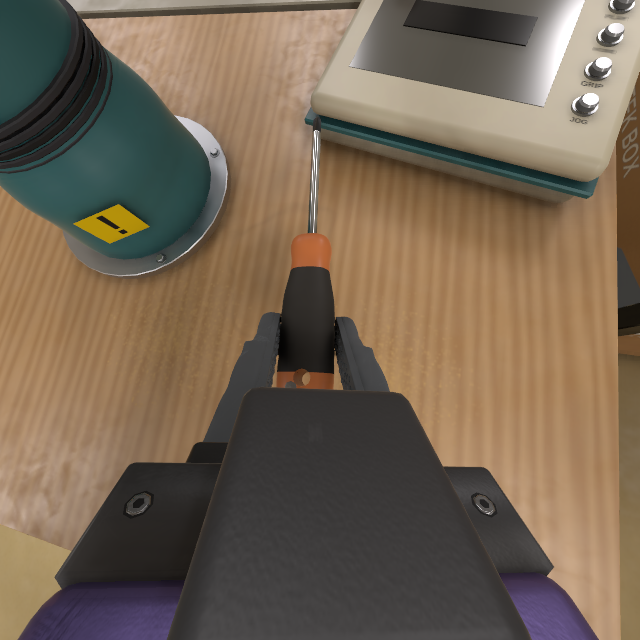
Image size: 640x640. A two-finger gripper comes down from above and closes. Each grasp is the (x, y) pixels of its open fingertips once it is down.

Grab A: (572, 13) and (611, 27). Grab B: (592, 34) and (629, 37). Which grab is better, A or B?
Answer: B

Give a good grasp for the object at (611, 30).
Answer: [[589, 29], [630, 43]]

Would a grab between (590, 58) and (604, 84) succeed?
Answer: Yes

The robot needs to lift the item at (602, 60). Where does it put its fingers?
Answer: [[566, 80], [628, 61]]

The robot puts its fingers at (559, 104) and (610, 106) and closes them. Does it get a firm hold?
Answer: Yes

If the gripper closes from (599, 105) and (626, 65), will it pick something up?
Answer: No

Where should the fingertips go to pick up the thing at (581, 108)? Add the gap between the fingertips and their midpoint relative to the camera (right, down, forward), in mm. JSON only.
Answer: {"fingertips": [[563, 96], [605, 115]], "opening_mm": 40, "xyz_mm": [242, -196, 245]}

